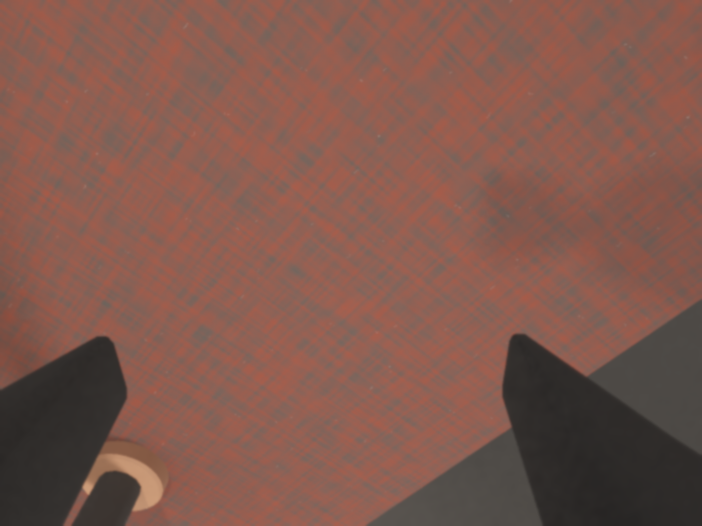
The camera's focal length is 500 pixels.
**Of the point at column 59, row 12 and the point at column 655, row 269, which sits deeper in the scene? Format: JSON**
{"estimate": "point at column 655, row 269"}

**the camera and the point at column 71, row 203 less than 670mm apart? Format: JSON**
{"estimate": true}

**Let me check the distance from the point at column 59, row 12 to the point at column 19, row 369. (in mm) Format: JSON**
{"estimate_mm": 338}

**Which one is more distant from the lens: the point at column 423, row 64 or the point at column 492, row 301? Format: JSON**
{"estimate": "point at column 492, row 301"}

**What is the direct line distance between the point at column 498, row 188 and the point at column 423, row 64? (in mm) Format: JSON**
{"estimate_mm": 107}

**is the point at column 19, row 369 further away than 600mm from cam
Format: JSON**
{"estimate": false}

